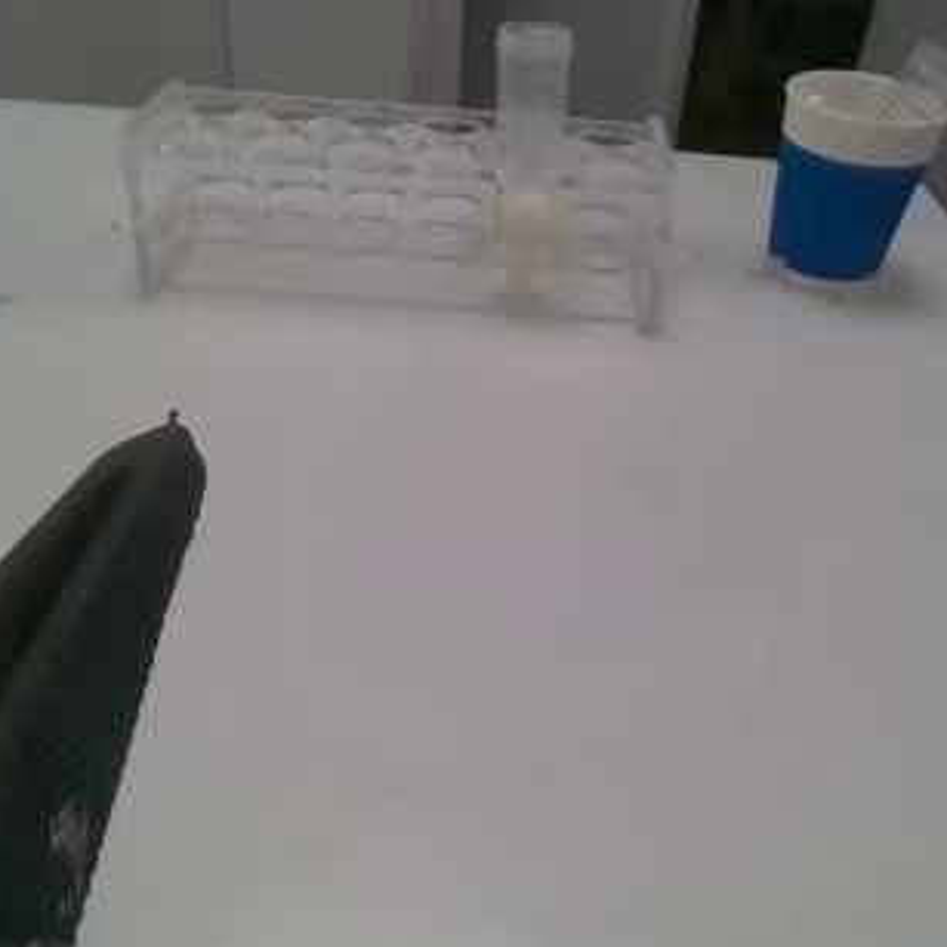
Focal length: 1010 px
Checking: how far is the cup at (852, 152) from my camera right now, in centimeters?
The depth is 45.6cm.
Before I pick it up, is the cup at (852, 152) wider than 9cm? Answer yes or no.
No.
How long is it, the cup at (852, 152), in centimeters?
About 9.9cm, I think.
